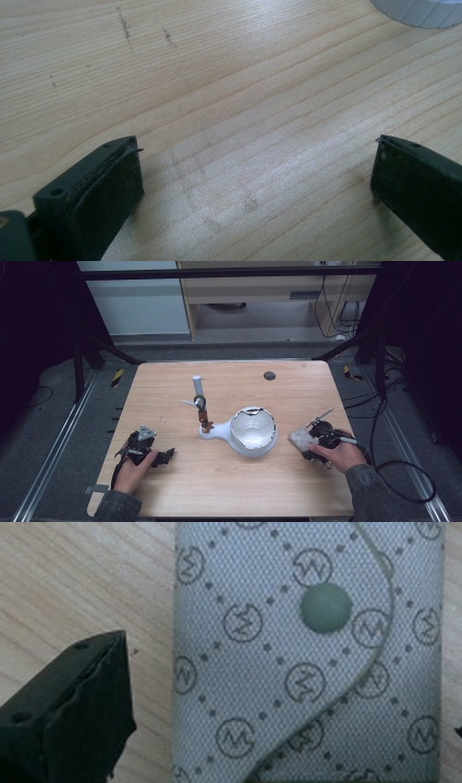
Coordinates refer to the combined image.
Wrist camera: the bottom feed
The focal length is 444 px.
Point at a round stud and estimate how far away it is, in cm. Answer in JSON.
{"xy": [324, 608], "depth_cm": 9.2}
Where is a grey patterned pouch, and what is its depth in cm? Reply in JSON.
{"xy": [310, 586], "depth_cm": 9.4}
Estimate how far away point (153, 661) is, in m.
0.119
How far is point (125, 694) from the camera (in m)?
0.087
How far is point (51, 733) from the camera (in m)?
0.061
